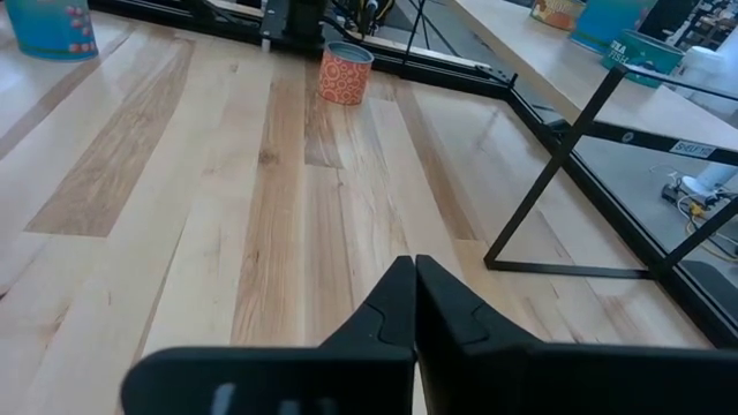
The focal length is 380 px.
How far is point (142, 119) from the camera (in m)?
0.354
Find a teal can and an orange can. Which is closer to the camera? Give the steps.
Teal can: at (52, 22), depth ~ 36.4 cm
Orange can: at (347, 58), depth ~ 48.2 cm
Depths: 36.4 < 48.2
Closer to the camera: teal can
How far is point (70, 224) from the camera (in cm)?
24.9
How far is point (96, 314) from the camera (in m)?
0.211
